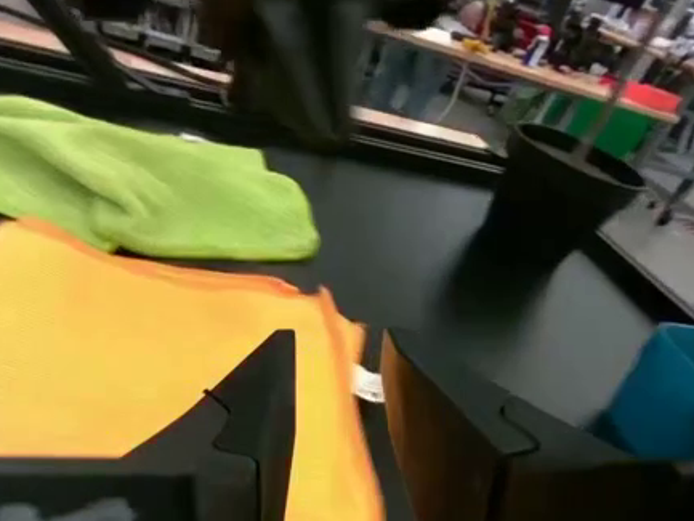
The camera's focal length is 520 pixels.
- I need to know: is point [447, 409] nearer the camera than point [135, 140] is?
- yes
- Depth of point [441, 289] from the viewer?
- ~40.6 centimeters
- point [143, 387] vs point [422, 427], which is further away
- point [143, 387]
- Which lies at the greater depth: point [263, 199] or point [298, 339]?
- point [263, 199]
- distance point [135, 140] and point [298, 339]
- ~20.0 centimeters
